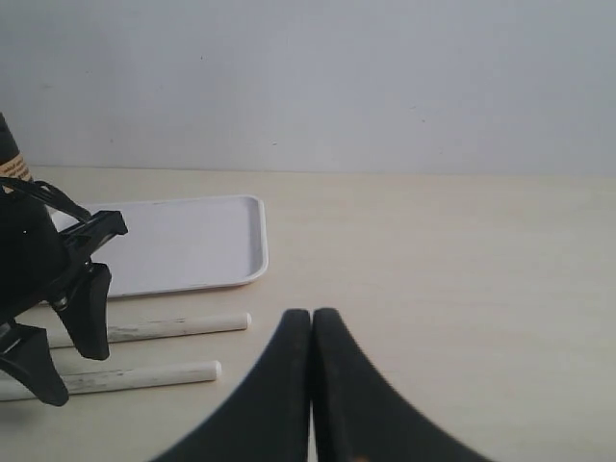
Question: Looking at this photo, what's the depth of the pale wall @ (384, 77)?
Answer: 62.6 cm

Question: So how far away from us is the spot at pixel (394, 117) in this picture?
Answer: 65.3 cm

Question: closest to cam between the spot at pixel (112, 221) and the spot at pixel (160, 103)?
Answer: the spot at pixel (112, 221)

Question: Is the spot at pixel (29, 352) further back in the scene than the spot at pixel (419, 221)? Answer yes or no.
Answer: no

Question: At what distance from the camera does the spot at pixel (212, 19) appear?
Answer: 61.4 cm

